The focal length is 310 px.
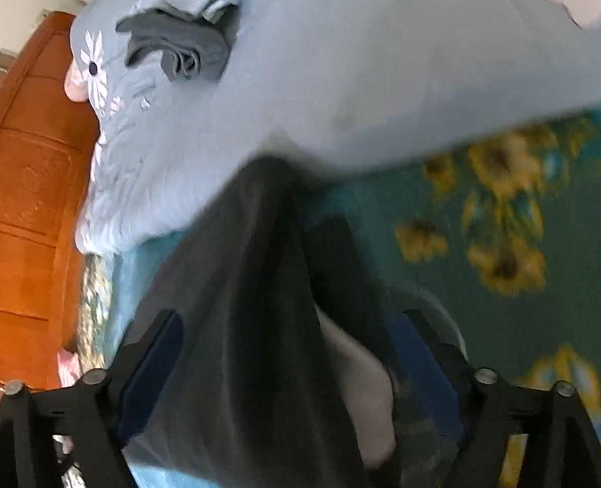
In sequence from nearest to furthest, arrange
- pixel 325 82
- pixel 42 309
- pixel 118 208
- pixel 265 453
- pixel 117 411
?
pixel 117 411 < pixel 265 453 < pixel 325 82 < pixel 118 208 < pixel 42 309

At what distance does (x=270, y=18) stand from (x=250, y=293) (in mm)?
273

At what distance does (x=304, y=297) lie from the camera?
0.155 m

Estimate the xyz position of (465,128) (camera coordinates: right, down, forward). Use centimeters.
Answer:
(8.8, -5.9, 13.9)

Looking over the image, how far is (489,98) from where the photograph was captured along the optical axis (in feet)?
0.405

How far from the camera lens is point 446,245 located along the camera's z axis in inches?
5.94

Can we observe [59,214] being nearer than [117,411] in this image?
No

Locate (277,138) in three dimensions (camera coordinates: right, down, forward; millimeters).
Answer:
(-16, -75, 214)

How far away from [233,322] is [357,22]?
20.3 cm

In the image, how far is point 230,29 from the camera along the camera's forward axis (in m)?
0.320

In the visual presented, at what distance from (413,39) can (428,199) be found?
93 mm

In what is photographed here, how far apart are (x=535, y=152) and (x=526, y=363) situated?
0.103 meters

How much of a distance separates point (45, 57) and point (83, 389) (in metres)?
1.425

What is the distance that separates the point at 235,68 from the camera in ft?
0.927

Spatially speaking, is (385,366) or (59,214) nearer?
(385,366)

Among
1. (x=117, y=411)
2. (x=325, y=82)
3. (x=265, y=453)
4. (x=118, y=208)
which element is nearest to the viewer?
(x=117, y=411)

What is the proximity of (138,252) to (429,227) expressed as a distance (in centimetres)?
43.8

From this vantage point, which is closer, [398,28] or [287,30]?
[398,28]

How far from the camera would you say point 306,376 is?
133 millimetres

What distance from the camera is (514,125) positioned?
0.411ft

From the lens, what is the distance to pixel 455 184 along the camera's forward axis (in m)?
0.152

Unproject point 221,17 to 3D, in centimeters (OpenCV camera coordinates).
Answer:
(-10.6, -31.1, 33.5)

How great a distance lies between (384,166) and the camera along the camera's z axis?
0.180m
